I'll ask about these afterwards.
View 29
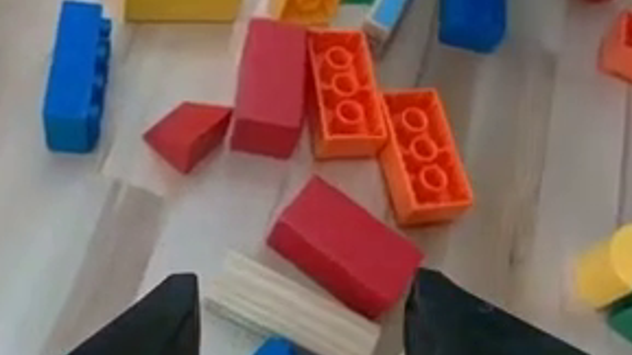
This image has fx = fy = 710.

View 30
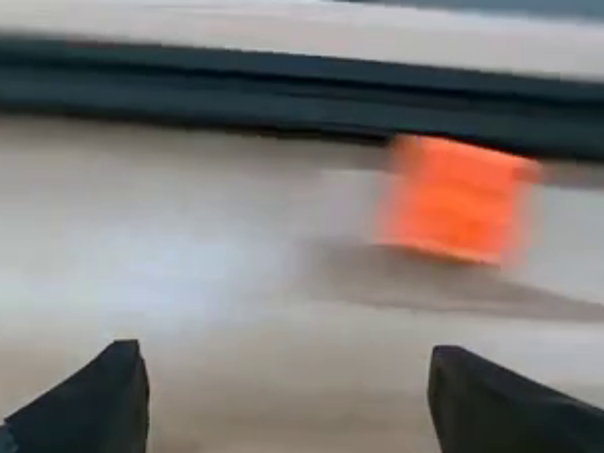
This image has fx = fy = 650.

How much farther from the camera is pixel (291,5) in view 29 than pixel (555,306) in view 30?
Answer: 17.7 centimeters.
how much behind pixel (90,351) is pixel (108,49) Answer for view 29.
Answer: 25.9 centimeters.
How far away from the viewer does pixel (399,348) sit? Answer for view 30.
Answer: 20.3 centimeters.
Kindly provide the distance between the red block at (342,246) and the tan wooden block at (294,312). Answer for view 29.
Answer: 3.5 centimeters.
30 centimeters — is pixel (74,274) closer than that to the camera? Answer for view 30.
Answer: Yes.
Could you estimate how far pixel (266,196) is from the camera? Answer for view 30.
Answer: 20.6 centimeters.
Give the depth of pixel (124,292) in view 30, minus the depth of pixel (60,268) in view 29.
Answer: -10.1 centimeters.
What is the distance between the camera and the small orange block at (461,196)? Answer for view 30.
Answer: 19.0 centimeters.
